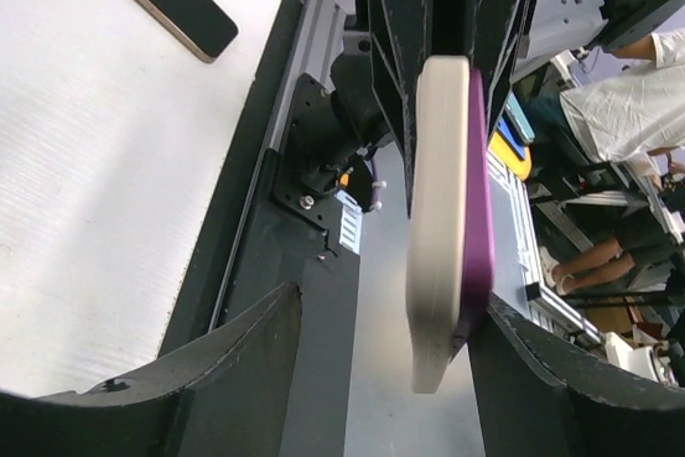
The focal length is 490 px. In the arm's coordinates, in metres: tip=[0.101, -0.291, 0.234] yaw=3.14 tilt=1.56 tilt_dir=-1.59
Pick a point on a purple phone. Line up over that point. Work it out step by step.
Purple phone: at (478, 234)
Spot straight below the gripper: (83, 434)
Gap right in the picture ≈ -0.014 m, after correcting for the viewing angle (in raw pixels, the point is right of the landing spot)
Gap up in the picture ≈ -0.009 m, after correcting for the viewing angle (in raw pixels, the point is above the landing spot)
Picture right, in the arm's axes = (cos(yaw), sin(yaw)) = (cos(3.14), sin(3.14)) = (-1.000, 0.002)
Picture up, in the arm's axes = (-sin(yaw), cos(yaw)) = (-0.002, -1.000)
Move = gap right × picture right + gap up × picture up = -0.014 × (-1.000, 0.002) + (-0.009) × (-0.002, -1.000) = (0.014, 0.009) m
Goal = tip + move = (0.101, -0.291) + (0.014, 0.009) = (0.115, -0.282) m
Length of the move = √(0.014² + 0.009²) = 0.017 m
Lined up before moving (within 0.02 m)? 0.017 < 0.02, so yes
